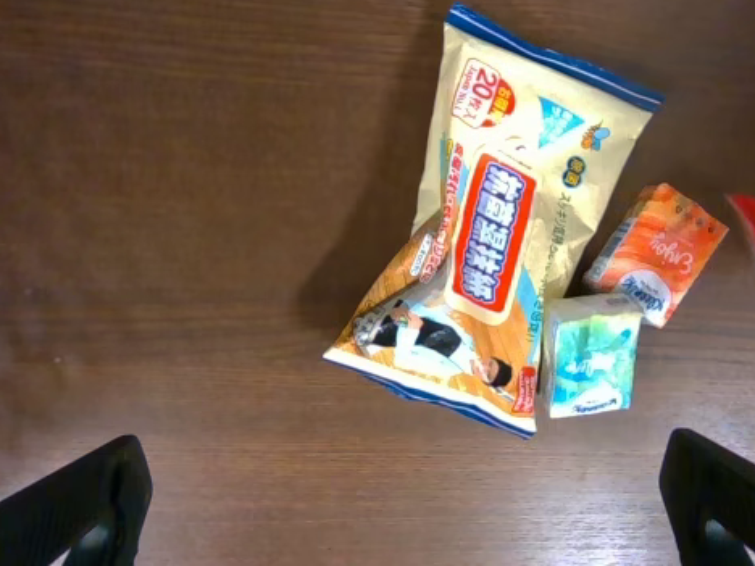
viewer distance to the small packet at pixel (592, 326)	30.1 cm.
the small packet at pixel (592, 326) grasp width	5.5 cm.
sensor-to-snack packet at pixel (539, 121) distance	30.3 cm.
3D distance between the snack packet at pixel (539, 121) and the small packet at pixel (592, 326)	12.2 cm.
